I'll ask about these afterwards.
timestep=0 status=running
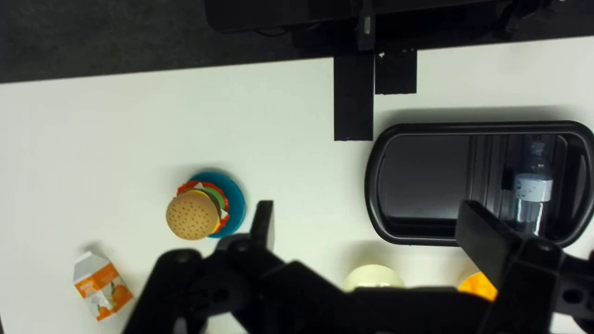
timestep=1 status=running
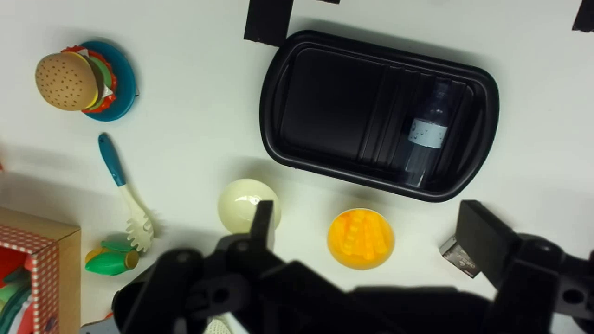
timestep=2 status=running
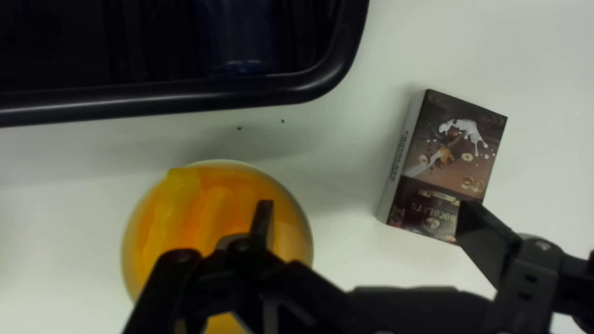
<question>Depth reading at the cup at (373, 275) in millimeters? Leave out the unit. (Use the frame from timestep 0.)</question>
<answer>461</answer>
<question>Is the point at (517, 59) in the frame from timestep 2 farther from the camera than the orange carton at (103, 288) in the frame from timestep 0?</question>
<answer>No</answer>
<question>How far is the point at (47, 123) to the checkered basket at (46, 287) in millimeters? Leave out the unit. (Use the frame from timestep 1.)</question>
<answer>226</answer>
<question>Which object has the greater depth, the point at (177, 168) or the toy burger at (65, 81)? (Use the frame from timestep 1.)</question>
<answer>point at (177, 168)</answer>
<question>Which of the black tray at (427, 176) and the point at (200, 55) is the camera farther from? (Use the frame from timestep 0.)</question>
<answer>point at (200, 55)</answer>
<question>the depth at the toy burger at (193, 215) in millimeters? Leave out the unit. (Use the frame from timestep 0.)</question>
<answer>437</answer>
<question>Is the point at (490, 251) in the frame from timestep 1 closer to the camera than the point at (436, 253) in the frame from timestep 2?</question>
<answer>Yes</answer>
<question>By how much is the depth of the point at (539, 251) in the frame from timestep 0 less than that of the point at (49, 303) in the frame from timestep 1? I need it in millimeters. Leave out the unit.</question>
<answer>367</answer>
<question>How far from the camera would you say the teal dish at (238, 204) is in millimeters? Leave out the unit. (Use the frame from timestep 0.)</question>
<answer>483</answer>
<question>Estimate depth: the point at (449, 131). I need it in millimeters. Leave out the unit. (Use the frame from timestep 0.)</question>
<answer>404</answer>
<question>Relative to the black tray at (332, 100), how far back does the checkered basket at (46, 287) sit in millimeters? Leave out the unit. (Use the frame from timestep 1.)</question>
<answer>61</answer>
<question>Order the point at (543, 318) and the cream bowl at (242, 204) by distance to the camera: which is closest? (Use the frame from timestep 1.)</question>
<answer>point at (543, 318)</answer>
